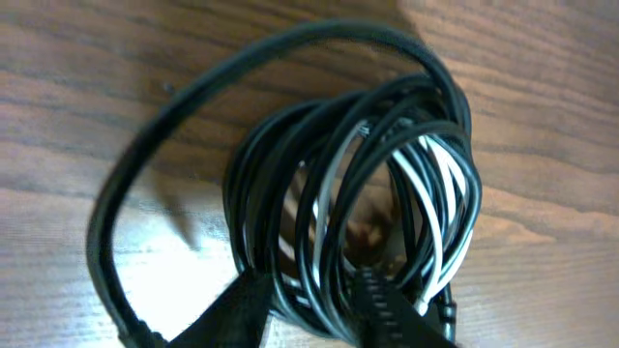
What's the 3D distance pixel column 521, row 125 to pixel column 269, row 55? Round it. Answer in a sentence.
They're about 14 centimetres apart.
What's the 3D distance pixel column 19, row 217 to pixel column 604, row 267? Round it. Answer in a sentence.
They're about 34 centimetres apart.
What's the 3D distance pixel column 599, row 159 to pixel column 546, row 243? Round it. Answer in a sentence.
They're about 6 centimetres apart.
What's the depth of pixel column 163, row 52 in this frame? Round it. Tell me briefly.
About 10 centimetres from the camera.
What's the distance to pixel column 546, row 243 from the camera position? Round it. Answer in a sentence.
I'd estimate 20 centimetres.
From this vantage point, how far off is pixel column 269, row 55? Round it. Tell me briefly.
Depth: 11 centimetres.
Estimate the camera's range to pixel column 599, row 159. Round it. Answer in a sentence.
It's 20 centimetres away.
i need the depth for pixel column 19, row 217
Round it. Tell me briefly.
Approximately 10 centimetres.
